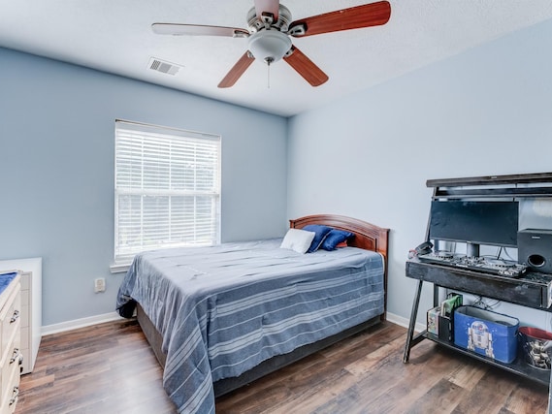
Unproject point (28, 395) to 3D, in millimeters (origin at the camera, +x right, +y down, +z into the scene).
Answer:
(-1560, 1185, 1690)

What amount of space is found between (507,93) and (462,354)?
2.09 m

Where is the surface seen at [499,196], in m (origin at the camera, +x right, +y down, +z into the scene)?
(1.63, -0.08, 2.13)

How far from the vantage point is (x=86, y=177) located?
2.66m

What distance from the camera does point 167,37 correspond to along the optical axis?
2178mm

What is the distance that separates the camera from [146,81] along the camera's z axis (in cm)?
298

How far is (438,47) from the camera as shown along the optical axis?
7.84ft

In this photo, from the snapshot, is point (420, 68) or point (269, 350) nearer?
point (269, 350)

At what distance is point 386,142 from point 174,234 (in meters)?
2.62

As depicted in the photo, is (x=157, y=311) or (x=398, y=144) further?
(x=398, y=144)

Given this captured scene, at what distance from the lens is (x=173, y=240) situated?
3.27m

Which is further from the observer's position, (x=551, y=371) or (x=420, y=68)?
(x=420, y=68)

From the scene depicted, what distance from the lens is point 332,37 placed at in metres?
2.21

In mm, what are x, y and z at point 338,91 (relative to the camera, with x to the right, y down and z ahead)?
(717, -1348, 3304)

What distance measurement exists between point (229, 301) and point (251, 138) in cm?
266

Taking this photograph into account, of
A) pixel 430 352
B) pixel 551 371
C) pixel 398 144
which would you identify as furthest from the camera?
pixel 398 144

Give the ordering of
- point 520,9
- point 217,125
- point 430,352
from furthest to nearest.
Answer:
point 217,125 → point 430,352 → point 520,9

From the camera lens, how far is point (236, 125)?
373 cm

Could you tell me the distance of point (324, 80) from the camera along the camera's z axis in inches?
84.7

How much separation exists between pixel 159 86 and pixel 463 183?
3.12m

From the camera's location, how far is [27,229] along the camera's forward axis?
2.39 metres

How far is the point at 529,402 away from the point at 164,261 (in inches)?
107

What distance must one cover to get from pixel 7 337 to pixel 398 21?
3.03 meters
